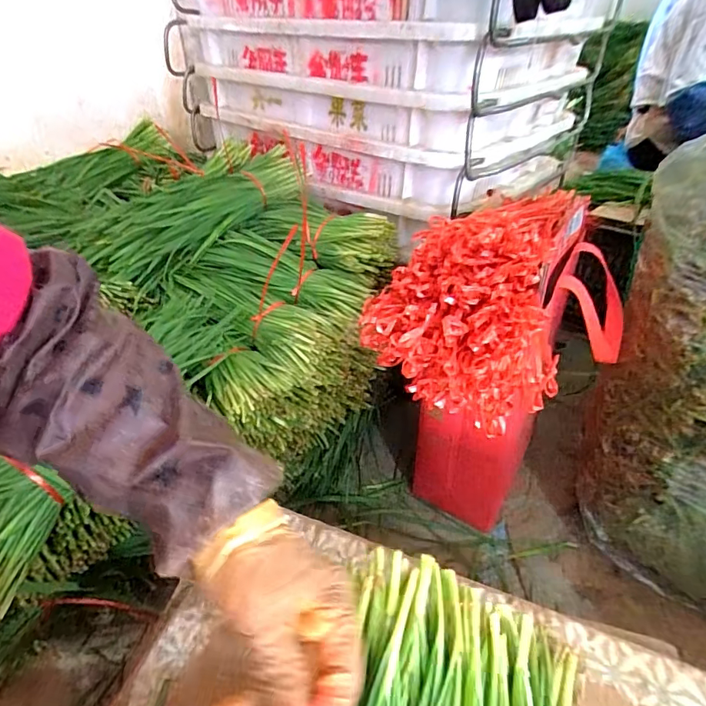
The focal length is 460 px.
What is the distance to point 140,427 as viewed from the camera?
27.0 cm

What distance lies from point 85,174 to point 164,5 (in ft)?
1.143

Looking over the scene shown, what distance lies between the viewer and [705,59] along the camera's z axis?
43.46 inches

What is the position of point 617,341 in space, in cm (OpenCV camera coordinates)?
(35.7, -1.6, 65.0)

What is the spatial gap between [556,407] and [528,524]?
0.352 metres

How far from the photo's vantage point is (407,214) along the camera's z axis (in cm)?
71.9

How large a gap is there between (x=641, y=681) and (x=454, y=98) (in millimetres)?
764

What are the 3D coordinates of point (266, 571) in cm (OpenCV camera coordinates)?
(-4.6, 11.5, 23.9)

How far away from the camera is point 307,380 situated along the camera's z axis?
0.589 m

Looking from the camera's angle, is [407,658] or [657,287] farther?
[657,287]

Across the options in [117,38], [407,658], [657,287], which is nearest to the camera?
[407,658]

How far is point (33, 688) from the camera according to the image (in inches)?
20.98

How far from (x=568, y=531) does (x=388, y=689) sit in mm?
616

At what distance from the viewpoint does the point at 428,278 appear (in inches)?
18.73

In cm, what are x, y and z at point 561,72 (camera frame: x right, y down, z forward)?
(35.5, -48.3, 80.2)

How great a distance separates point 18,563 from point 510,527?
0.667 m

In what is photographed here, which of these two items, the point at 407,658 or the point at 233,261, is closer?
the point at 407,658

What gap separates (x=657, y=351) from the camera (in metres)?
0.575

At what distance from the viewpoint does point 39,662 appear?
0.550 m

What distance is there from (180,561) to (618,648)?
1.090ft

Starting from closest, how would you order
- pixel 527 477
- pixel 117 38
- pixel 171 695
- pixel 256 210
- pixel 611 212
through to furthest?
pixel 171 695 < pixel 256 210 < pixel 527 477 < pixel 117 38 < pixel 611 212

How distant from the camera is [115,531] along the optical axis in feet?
1.772

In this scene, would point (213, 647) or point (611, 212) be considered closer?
point (213, 647)
